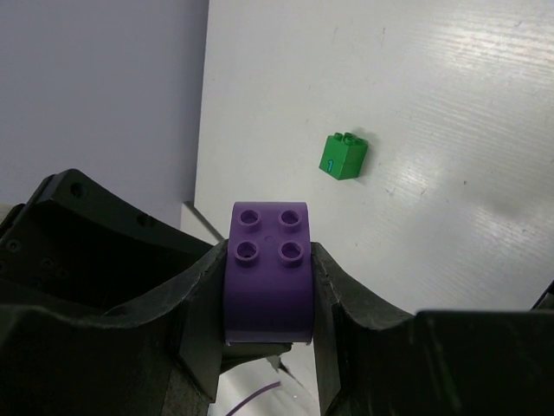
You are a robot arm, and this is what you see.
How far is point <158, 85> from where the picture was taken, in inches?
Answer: 24.4 inches
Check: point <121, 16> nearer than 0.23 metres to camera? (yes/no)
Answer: No
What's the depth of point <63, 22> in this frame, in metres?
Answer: 0.501 metres
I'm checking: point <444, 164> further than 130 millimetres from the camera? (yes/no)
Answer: Yes
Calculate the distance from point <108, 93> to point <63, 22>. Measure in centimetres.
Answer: 11.5 centimetres
